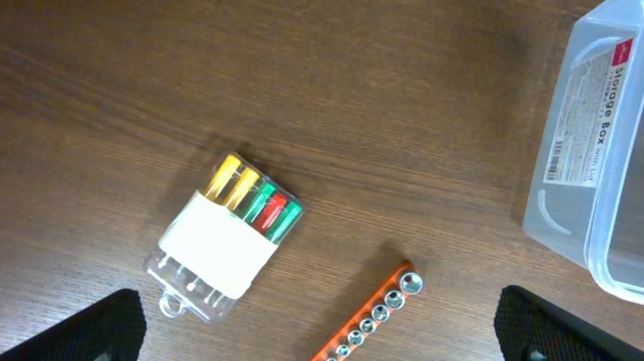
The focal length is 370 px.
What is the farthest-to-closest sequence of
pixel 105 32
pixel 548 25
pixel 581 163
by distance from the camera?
1. pixel 105 32
2. pixel 548 25
3. pixel 581 163

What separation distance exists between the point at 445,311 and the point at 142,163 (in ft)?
0.849

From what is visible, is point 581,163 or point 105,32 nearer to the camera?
point 581,163

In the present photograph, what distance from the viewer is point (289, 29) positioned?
279 mm

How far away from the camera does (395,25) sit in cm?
27.4

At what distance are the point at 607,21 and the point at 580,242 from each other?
0.140 meters

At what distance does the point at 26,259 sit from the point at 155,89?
174mm

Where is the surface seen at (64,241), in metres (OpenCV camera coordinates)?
(-0.206, 0.049, 0.297)

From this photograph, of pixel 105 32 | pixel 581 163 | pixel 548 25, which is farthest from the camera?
pixel 105 32

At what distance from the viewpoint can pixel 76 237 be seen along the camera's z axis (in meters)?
0.296

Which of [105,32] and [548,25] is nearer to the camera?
[548,25]

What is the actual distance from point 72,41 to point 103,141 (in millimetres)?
82

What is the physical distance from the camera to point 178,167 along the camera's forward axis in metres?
0.288

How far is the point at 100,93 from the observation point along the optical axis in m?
0.290

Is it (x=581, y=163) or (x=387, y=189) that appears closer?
(x=581, y=163)

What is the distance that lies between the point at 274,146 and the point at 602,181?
20.3 cm

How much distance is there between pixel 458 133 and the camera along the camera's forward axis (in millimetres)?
274

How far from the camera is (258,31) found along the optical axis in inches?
11.03

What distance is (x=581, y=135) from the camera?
212mm

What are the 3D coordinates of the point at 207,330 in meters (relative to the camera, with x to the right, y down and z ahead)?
(-0.090, 0.118, 0.293)

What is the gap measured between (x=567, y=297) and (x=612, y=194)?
0.134 meters

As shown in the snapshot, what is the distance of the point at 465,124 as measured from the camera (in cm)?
27.4

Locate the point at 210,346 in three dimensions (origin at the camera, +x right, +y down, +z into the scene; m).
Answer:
(-0.088, 0.131, 0.293)
